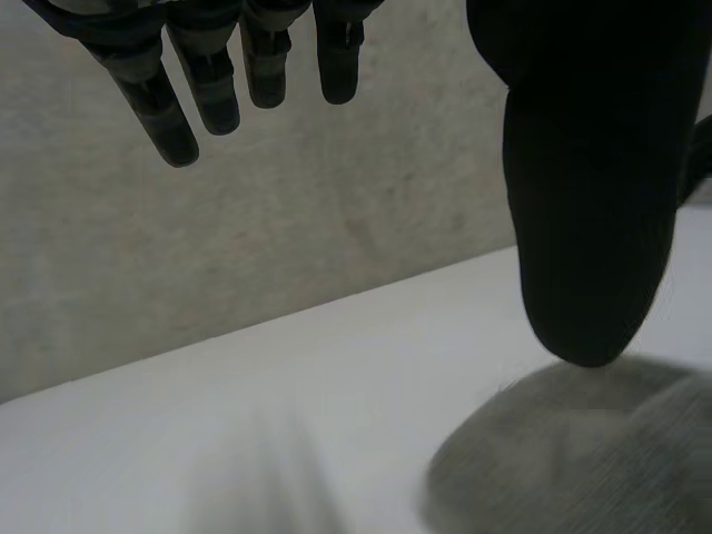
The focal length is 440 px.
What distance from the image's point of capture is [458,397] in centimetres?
37.7

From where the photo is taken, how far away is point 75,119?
1.855 ft

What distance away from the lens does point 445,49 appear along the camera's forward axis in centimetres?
70.2

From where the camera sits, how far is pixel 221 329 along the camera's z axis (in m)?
0.676

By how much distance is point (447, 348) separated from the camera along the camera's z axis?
1.545ft

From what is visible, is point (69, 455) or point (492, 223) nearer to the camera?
point (69, 455)

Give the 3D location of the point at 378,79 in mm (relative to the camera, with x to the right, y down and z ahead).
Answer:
(34, -298, 678)

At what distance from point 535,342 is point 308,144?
43.0 cm

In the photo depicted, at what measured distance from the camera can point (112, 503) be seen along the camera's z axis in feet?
1.129

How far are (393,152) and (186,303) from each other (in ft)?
1.312

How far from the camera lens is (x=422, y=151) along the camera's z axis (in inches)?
28.53

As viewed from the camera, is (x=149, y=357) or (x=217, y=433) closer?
(x=217, y=433)

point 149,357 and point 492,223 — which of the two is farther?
point 492,223

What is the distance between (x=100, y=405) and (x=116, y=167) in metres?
0.312

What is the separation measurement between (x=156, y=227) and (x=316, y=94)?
12.04 inches

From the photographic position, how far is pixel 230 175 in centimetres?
63.8

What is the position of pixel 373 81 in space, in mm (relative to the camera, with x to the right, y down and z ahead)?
(25, -294, 677)

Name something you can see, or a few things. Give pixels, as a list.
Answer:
- towel (579, 468)
